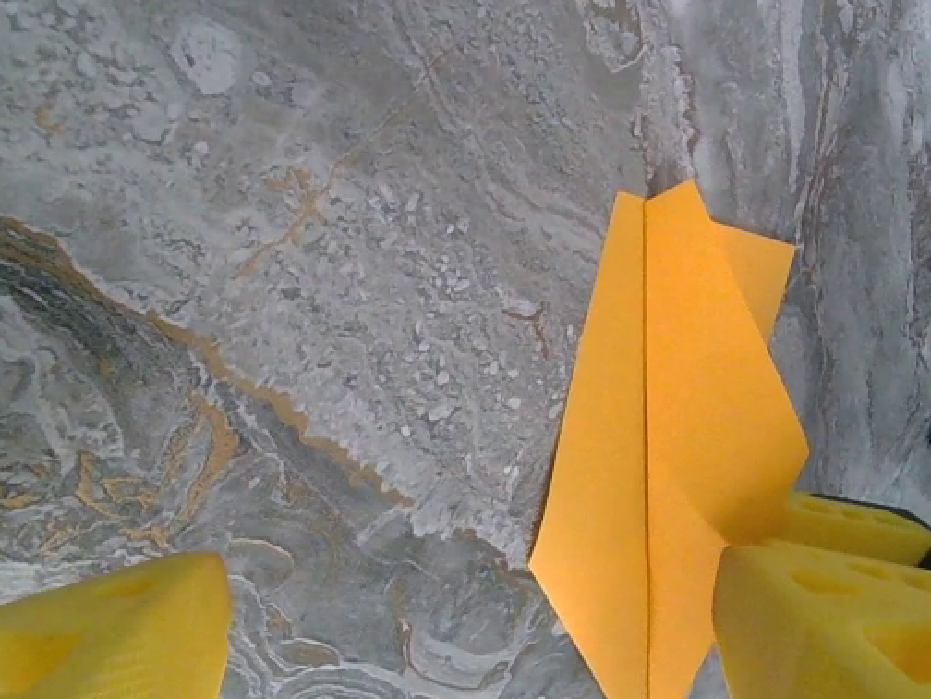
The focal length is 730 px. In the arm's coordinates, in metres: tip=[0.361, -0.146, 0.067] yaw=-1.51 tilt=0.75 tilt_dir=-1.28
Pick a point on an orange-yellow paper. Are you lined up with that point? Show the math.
Orange-yellow paper: pixel (680, 453)
Going straight down, the gripper lands at: (274, 452)
Offset right in the image ≈ 0.126 m
Offset up in the image ≈ -0.041 m
Image right, in the arm's axes = (cos(yaw), sin(yaw)) = (cos(-1.51), sin(-1.51)) = (0.061, -0.998)
Image up, in the arm's axes = (-sin(yaw), cos(yaw)) = (0.998, 0.061)
Move = offset right * image right + offset up * image up = 0.126 * (0.061, -0.998) + (-0.041) * (0.998, 0.061) = (-0.033, -0.128) m
Goal = tip + move = (0.361, -0.146) + (-0.033, -0.128) = (0.328, -0.274) m
Distance to move = sqrt((-0.033)^2 + (-0.128)^2) = 0.132 m
Lined up (within 0.02 m)? 0.132 >= 0.02, so no
